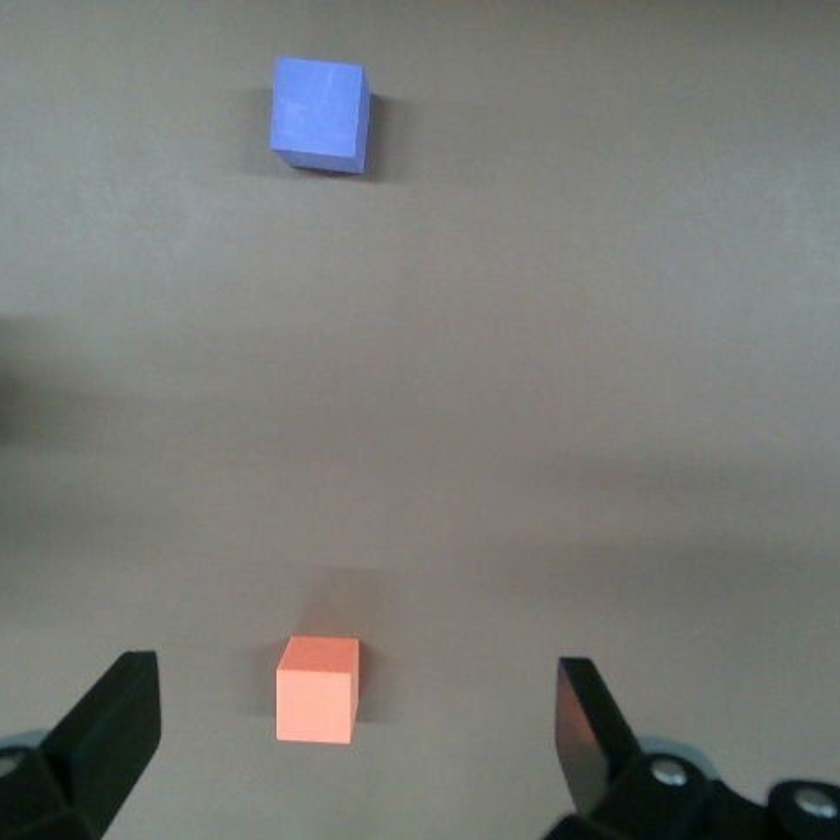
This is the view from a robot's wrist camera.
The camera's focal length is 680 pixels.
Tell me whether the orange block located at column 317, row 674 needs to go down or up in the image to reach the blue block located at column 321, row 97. Up.
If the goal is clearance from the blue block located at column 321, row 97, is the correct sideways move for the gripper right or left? Right.
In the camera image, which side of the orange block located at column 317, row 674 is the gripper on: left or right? Right.
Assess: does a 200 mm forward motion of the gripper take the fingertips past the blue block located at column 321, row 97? No.
